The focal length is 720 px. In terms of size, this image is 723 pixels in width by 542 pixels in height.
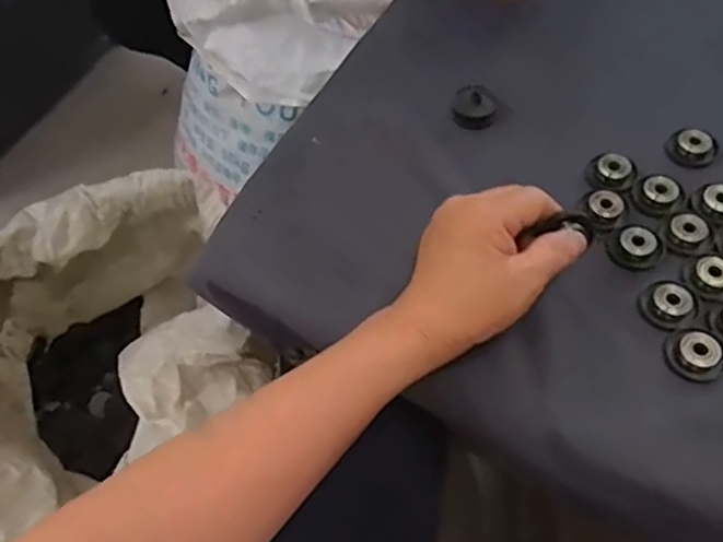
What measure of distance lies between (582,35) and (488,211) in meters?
0.30

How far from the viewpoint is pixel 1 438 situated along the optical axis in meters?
0.66

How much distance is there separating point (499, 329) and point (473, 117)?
207mm

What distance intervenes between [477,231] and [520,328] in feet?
0.24

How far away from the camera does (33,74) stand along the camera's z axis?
3.971ft

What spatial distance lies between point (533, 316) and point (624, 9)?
1.127 ft

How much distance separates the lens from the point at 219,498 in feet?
1.07

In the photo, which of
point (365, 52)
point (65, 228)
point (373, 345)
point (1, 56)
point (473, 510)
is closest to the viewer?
point (373, 345)

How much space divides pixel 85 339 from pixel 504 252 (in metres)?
0.70

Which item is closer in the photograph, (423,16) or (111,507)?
(111,507)

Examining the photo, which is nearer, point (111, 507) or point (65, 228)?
point (111, 507)

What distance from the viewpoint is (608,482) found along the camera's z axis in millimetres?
397

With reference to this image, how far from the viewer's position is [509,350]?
0.42 meters

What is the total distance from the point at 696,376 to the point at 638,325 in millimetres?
43

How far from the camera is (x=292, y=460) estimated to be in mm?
345

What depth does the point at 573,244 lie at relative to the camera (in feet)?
1.31

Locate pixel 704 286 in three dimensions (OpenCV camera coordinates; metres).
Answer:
(0.209, 0.010, 0.437)

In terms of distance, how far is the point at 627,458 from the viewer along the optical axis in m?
0.39

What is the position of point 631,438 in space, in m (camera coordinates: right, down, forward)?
(0.146, 0.091, 0.390)

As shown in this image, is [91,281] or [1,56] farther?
[1,56]

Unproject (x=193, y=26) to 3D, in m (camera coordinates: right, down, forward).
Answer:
(-0.183, -0.265, 0.782)

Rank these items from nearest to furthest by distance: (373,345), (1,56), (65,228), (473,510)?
(373,345)
(65,228)
(473,510)
(1,56)

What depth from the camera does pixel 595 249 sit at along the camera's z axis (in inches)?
17.82
